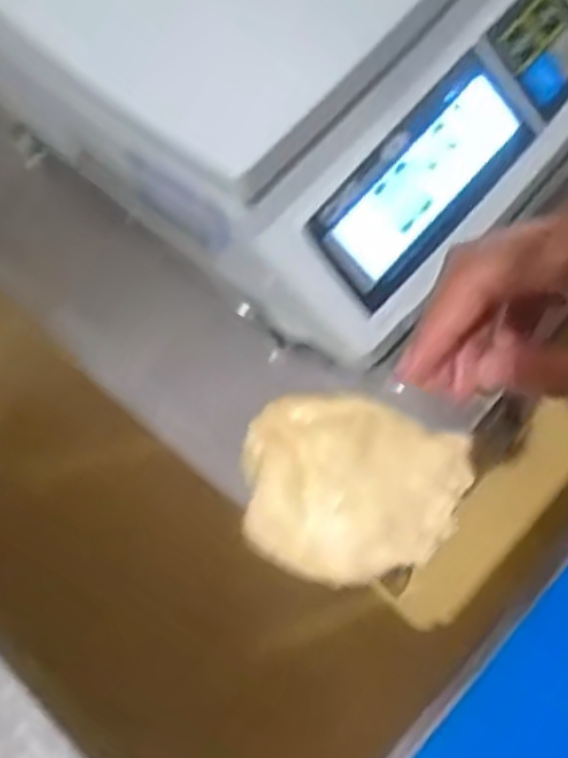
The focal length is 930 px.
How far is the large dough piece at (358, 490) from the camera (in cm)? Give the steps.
Endpoints: (243, 475), (474, 475)
Real size ≈ 11.8 cm
Size in the image = 474 - 243 = 231 px
Depth = focal length · real size / size in the image = 930 · 11.8 / 231 = 47.5 cm
